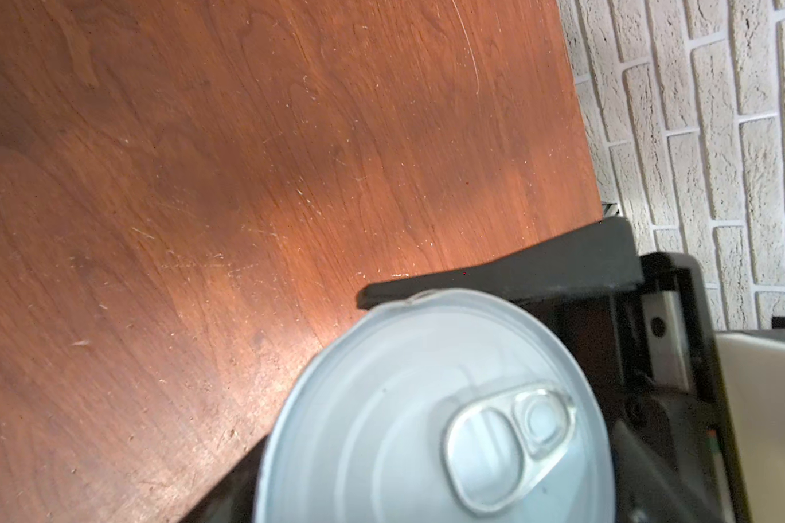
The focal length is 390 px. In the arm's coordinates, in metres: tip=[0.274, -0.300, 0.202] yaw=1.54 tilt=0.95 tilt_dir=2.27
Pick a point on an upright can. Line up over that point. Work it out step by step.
Upright can: pixel (431, 437)
Where the gripper would land: (205, 350)
Offset right in the image ≈ -0.015 m, ignoring height (the point only appears right of the landing spot because of the viewpoint)
Offset up in the image ≈ 0.011 m, ignoring height (the point only appears below the landing spot because of the viewpoint)
Image right, in the arm's axes = (cos(yaw), sin(yaw)) = (cos(1.54), sin(1.54)) = (0.031, 1.000)
Image up, in the arm's axes = (-sin(yaw), cos(yaw)) = (-1.000, 0.031)
Move = offset right · image right + offset up · image up = -0.015 · (0.031, 1.000) + 0.011 · (-1.000, 0.031) = (-0.011, -0.015) m
New position = tip + move = (0.274, -0.300) + (-0.011, -0.015) = (0.263, -0.315) m
Length of the move = √((-0.011)² + (-0.015)²) = 0.019 m
Lined up before the move (within 0.02 m)? 0.019 < 0.02, so yes
